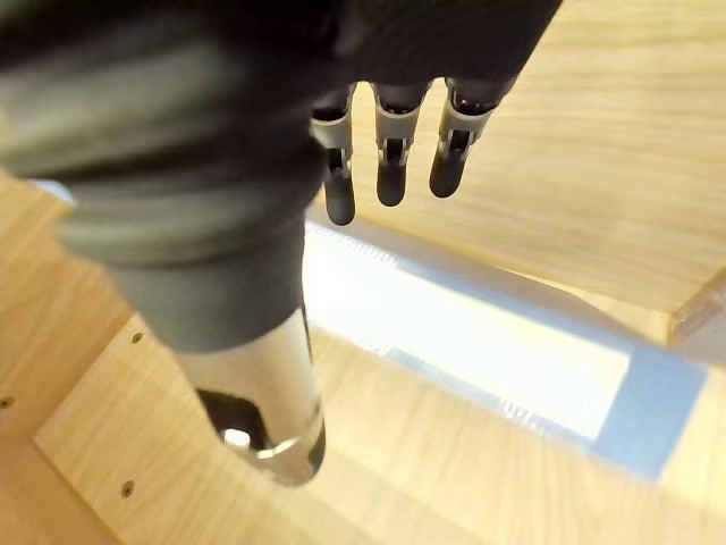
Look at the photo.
Operator: Give me the direct distance from the folder near (x=454, y=342) to the office cabinet near (x=374, y=478). Report lengths in cm. Use a full sentence.
Robot: A straight line from the folder near (x=454, y=342) to the office cabinet near (x=374, y=478) would be 14.1 cm long.
Operator: Give me the direct distance from the spot at pixel (x=393, y=276) to the spot at pixel (x=103, y=412). Report lengths in cm. Use a full sentence.
Robot: A straight line from the spot at pixel (x=393, y=276) to the spot at pixel (x=103, y=412) would be 37.5 cm long.
Operator: Give me the direct distance from the spot at pixel (x=56, y=367) to the spot at pixel (x=505, y=133). Report lengths in cm. Use a full sentence.
Robot: A straight line from the spot at pixel (x=56, y=367) to the spot at pixel (x=505, y=133) would be 49.9 cm long.
Operator: Give me the direct distance from the spot at pixel (x=380, y=462) to the spot at pixel (x=72, y=311). Report lengths in cm. Use a full sentence.
Robot: A straight line from the spot at pixel (x=380, y=462) to the spot at pixel (x=72, y=311) would be 36.2 cm long.
